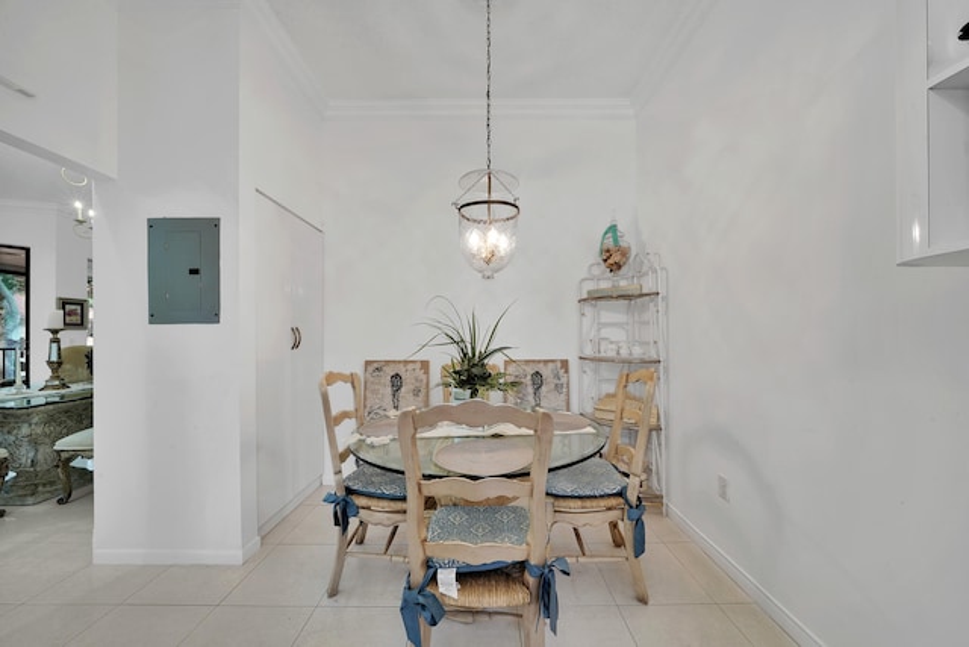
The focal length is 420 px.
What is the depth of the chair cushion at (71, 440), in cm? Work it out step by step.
Edge pixels: (54, 443), (93, 443)
True span ≈ 27.4 cm
Span in pixels = 93 − 54 = 39 px
Depth = focal length × true span ÷ span in pixels = 420 × 27.4 ÷ 39 = 295.1 cm
